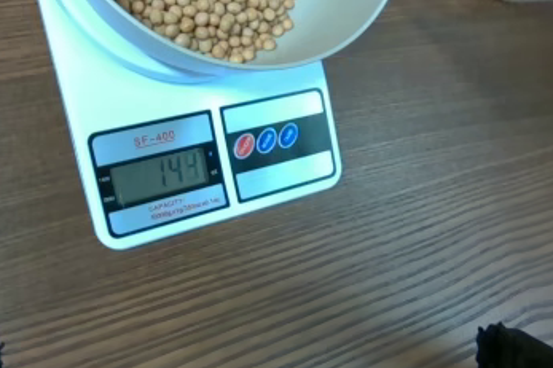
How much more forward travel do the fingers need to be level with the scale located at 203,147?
19.0 cm
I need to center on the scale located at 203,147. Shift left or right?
left
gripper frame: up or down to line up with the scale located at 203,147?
down
